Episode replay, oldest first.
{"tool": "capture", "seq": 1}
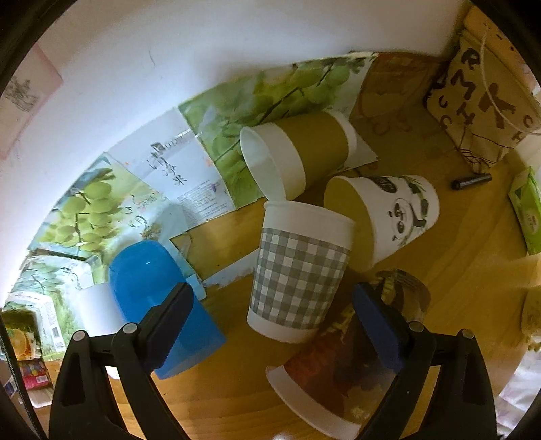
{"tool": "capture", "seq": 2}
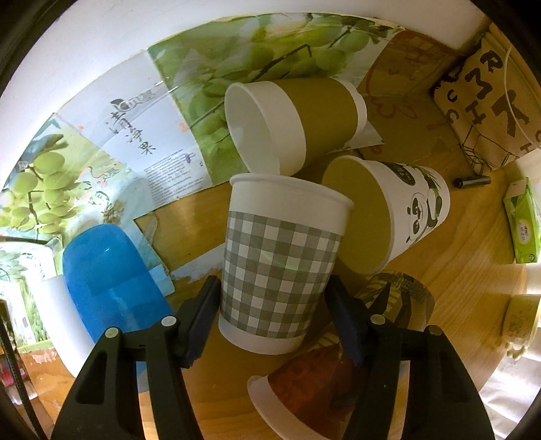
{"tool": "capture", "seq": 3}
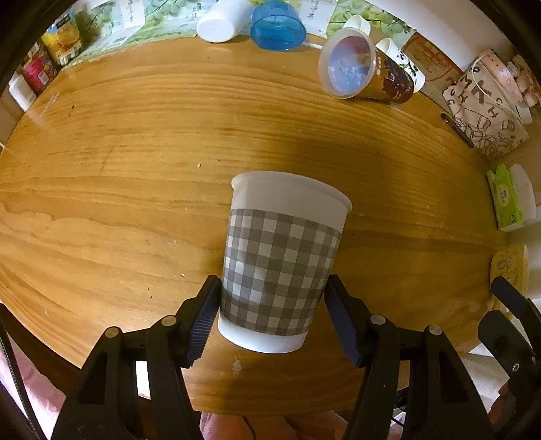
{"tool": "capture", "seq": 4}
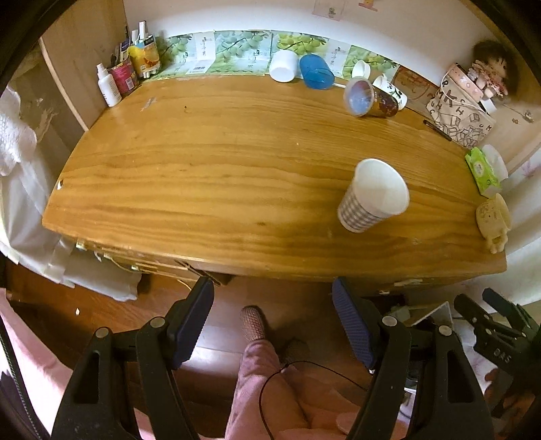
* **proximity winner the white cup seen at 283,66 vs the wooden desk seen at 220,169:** wooden desk
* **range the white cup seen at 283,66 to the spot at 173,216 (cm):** 38
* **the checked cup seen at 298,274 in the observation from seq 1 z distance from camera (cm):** 12
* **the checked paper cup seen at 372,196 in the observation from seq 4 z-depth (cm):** 21
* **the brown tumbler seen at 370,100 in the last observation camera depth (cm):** 32
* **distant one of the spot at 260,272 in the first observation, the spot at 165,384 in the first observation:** spot at 165,384 in the first observation
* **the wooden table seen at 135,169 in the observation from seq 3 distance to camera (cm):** 15
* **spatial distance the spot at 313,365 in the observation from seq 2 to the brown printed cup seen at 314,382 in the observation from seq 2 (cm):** 1
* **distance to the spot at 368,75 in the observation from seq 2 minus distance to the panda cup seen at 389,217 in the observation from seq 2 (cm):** 5
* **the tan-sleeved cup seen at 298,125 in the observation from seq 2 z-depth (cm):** 10
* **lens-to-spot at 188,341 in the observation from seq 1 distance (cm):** 12
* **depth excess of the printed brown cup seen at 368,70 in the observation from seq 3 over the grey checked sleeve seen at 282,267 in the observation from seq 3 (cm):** 6
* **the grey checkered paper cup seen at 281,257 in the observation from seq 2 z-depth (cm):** 9
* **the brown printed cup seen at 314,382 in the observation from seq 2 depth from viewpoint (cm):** 8
